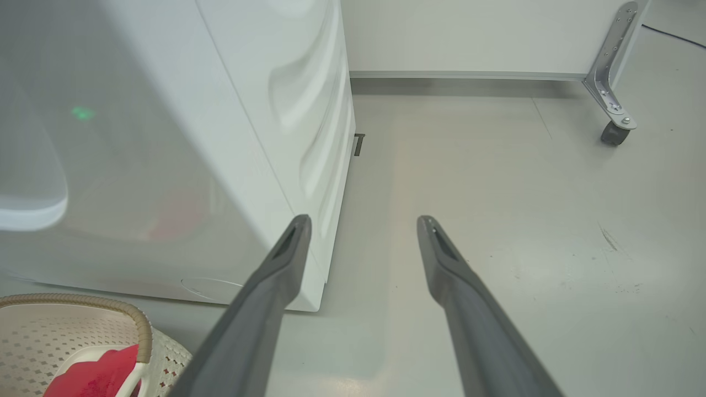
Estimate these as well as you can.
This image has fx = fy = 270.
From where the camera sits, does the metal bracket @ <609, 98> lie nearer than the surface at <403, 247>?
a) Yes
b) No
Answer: b
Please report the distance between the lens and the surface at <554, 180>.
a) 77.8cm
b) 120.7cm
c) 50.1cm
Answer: c
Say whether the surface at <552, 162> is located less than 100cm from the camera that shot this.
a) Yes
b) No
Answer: a
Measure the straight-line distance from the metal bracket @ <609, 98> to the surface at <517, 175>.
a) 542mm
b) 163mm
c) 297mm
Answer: c
